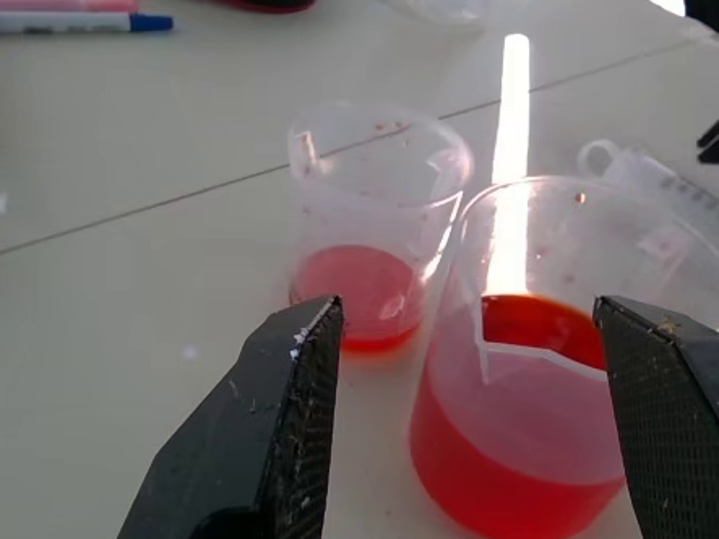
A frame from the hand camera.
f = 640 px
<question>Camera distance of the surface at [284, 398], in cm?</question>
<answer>I'd say 7.0 cm.</answer>
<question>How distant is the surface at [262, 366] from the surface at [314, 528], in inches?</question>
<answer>Looks like 0.8 in.</answer>
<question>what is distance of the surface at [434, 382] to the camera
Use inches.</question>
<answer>Roughly 9.0 in from the viewpoint.</answer>
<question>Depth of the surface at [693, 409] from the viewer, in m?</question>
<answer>Estimated at 0.067 m.</answer>
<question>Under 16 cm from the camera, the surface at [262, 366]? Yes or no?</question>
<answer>yes</answer>
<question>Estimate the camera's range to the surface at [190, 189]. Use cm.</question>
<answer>38.1 cm, roughly.</answer>
